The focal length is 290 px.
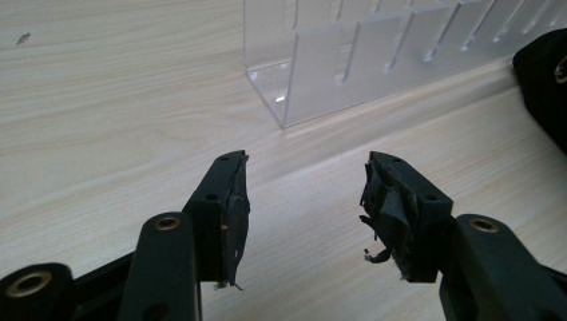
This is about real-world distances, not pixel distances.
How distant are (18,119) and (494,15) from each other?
0.33m

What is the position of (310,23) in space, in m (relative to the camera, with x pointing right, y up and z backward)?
(0.020, 0.102, -0.215)

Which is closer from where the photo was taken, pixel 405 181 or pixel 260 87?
pixel 405 181

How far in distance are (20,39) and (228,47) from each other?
0.541ft

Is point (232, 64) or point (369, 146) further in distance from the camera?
point (232, 64)

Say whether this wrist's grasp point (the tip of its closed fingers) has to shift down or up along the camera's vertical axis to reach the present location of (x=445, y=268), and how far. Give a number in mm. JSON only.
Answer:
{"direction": "down", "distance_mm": 20}

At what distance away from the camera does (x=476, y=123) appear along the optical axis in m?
0.23

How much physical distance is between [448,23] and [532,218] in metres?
0.14

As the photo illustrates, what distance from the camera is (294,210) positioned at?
0.17 m

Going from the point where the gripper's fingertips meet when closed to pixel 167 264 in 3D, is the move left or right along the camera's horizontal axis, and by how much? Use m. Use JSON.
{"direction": "left", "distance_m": 0.032}

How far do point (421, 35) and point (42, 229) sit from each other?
0.800 ft

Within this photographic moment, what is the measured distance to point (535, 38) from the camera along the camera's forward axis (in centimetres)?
27.0

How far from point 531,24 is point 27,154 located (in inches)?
15.30

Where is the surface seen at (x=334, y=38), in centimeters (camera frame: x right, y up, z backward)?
(2.7, 6.4, -15.2)

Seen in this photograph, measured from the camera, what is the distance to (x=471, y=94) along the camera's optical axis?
0.25m

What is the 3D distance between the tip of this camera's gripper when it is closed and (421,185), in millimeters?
43

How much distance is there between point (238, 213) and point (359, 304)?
3.70 inches

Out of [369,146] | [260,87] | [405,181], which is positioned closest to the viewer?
[405,181]

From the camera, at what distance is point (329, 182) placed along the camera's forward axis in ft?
0.59

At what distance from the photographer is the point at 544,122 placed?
0.23 meters

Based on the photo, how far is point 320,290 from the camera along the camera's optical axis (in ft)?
0.47

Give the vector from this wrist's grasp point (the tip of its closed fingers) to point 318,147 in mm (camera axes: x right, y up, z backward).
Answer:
(14, 16, -83)

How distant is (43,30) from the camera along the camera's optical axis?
24.4 centimetres

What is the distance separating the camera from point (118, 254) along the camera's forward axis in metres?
0.14

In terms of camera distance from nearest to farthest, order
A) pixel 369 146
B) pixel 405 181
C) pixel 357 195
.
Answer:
1. pixel 405 181
2. pixel 357 195
3. pixel 369 146

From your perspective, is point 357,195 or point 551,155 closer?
point 357,195

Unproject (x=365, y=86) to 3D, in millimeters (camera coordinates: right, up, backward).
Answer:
(58, 52, -204)
